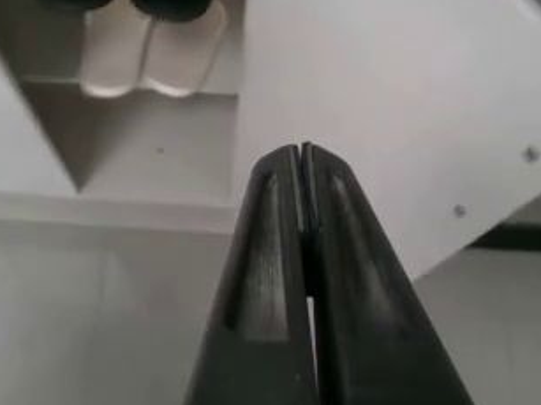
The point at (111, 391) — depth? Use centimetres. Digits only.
105.9
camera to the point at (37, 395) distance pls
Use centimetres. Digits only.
104.6
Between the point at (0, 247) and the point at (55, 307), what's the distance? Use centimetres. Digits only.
16.6
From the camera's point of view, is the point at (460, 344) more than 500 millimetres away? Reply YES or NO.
YES
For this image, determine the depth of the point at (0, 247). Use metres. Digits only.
1.124
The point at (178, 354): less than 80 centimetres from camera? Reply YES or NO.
NO
